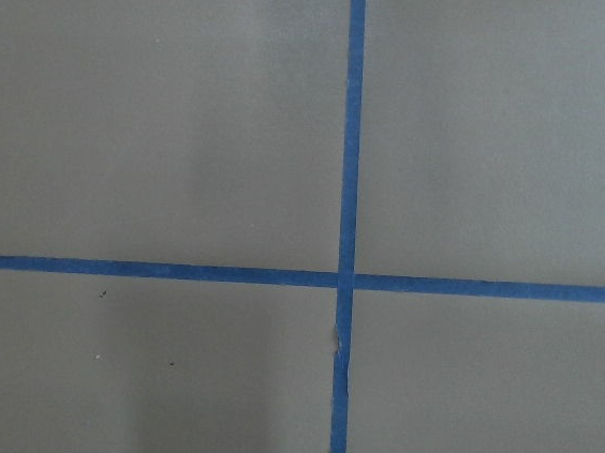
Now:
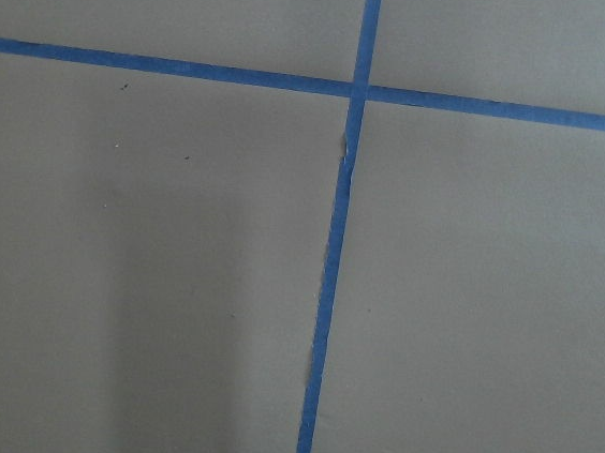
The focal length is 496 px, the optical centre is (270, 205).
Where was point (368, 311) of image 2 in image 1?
out of view
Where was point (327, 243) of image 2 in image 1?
[329, 447]
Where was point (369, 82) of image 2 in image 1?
[355, 272]
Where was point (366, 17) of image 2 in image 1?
[344, 206]
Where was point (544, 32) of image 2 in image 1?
[526, 207]
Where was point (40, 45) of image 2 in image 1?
[15, 257]
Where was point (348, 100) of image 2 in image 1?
[335, 290]
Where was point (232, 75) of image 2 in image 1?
[213, 274]
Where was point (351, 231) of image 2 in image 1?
[354, 432]
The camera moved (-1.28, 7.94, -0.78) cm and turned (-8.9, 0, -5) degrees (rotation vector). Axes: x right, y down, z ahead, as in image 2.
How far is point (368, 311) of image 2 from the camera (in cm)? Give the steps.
Same point in image 1: out of view, so can't triangulate
Estimated depth ≈ 34.1 cm
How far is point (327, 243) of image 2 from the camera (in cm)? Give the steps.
Same point in image 1: (329, 447)
Lens distortion: small
With the camera's turn undone = (329, 447) rotated by (8.9, 0, 5) degrees = (309, 362)
Parallax in y = 362 − 243 = 119 px
Pixels from centre = 362 − 205 = 157 px
Depth = (focal length × move down − pixels from centre × move ahead) ÷ parallax = (496 × 7.94 − 157 × (-0.78)) ÷ 119 = (3938.24 − (-122.46)) ÷ 119 = 4060.7 ÷ 119 = 34.1 cm
